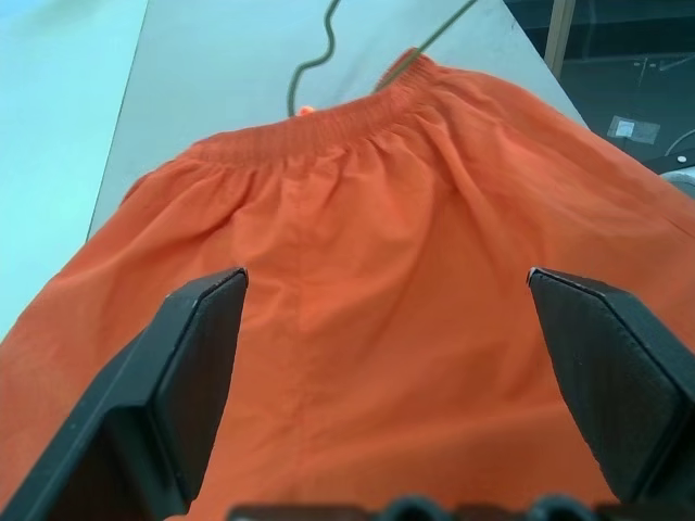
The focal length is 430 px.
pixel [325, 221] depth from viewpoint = 26.1 cm.
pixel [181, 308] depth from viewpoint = 7.6 cm.
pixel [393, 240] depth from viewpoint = 24.6 cm.
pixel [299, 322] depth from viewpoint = 22.0 cm.
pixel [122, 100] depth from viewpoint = 44.9 cm.
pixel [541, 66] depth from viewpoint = 33.9 cm.
